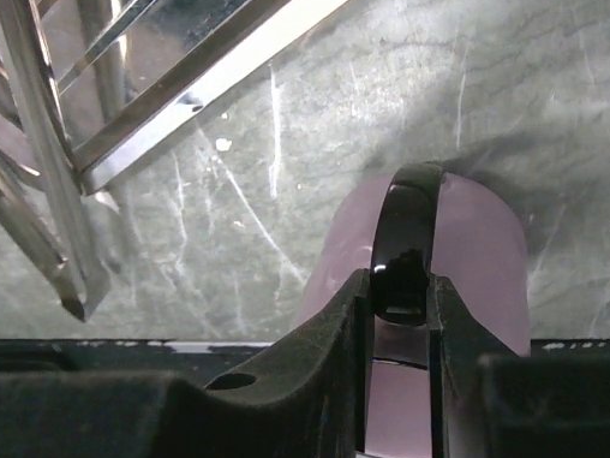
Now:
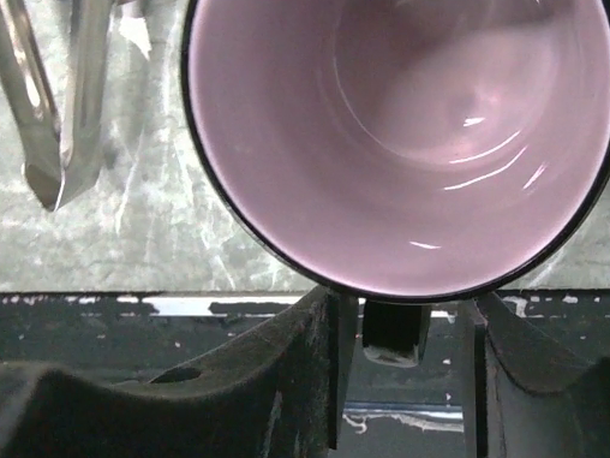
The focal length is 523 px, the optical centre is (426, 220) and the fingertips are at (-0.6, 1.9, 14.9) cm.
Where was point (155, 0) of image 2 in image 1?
[112, 183]
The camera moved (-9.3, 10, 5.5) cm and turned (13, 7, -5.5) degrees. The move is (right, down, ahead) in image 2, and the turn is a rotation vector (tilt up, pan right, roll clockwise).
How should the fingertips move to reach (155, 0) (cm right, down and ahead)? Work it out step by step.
Match in image 1: (112, 183)
Lens distortion: small
Without the rotation = (112, 183) rotated by (-13, -7, 5.5) degrees = (16, 268)
Parallax in y = 268 - 0 = 268 px
Pixels from centre = 268 - 220 = 48 px
Depth = (focal length * move down - pixels from centre * move ahead) / parallax = (523 * 10 - 48 * 5.5) / 268 = (5230 - 264) / 268 = 4966 / 268 = 18.5 cm
Right of the camera = (x - centre x) * depth / focal length = (155 - 426) * 18.5 / 523 = -9.6 cm
Down from the camera = (y - centre y) * depth / focal length = (0 - 220) * 18.5 / 523 = -7.8 cm
Offset = (right, down, depth) - fingertips = (-9.6, -7.8, 18.5) - (-0.6, 1.9, 14.9) = (-9.0, -9.7, 3.6) cm
Would the fingertips close on that exact spot? no
